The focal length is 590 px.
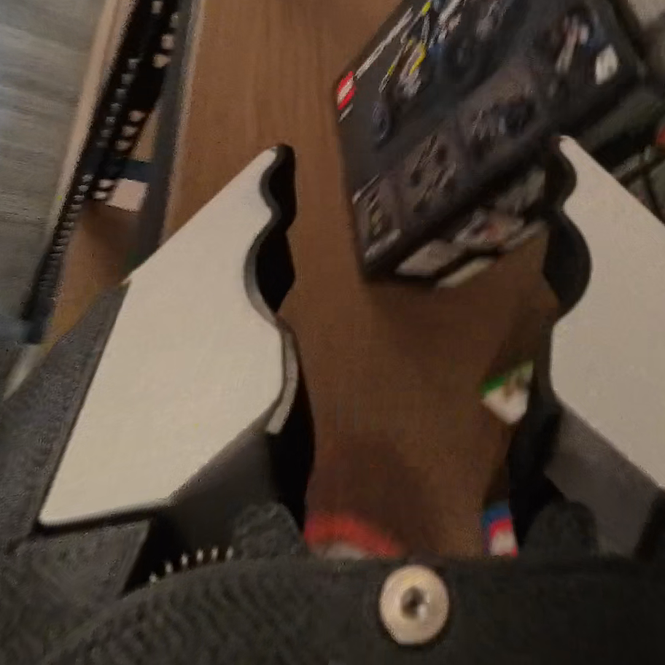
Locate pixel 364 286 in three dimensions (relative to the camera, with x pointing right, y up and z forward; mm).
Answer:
(20, 31, 336)

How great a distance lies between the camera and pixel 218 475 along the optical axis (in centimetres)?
7.3

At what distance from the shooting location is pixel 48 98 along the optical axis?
1.578 meters

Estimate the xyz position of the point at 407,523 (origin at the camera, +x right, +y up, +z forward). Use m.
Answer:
(0.039, -0.083, 0.304)

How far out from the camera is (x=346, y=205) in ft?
1.146

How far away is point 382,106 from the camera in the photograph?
1.044 ft

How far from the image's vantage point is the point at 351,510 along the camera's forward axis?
0.292 m

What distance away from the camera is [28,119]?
153.6 cm

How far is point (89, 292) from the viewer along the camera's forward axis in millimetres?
801

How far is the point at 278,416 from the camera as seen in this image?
7.7 centimetres

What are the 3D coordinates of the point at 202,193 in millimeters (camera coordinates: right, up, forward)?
(-64, 76, 305)

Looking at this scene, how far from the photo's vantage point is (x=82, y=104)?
151.8 cm

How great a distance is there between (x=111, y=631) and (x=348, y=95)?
34.3 cm
